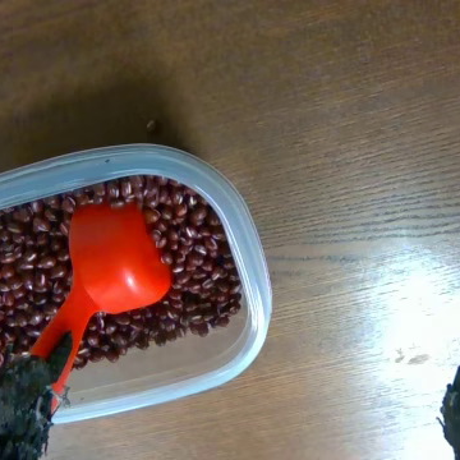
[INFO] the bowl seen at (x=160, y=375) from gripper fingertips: 12.4 centimetres
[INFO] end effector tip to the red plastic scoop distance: 10.7 centimetres
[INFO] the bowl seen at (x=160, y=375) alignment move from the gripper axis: 4.7 centimetres left, 7.9 centimetres down
